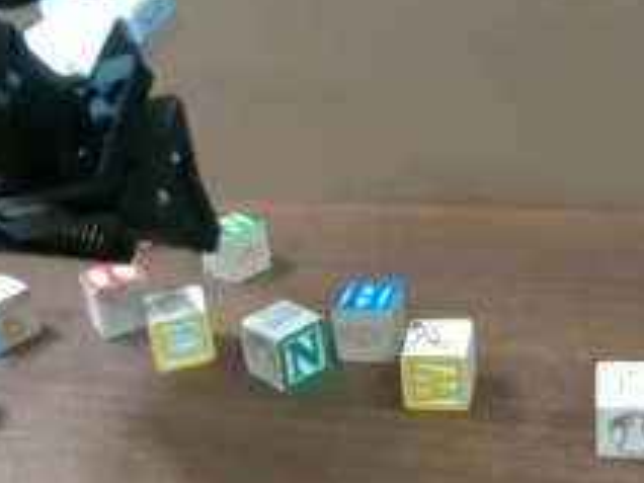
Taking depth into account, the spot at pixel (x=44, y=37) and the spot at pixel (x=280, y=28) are 23 cm apart.
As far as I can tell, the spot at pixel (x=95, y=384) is 50 cm from the camera.
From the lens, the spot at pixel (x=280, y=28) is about 64 cm away.
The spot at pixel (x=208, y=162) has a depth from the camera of 71 cm.
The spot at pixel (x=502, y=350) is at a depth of 48 cm.
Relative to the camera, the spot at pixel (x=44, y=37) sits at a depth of 43 cm.
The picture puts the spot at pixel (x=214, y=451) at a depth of 44 cm.
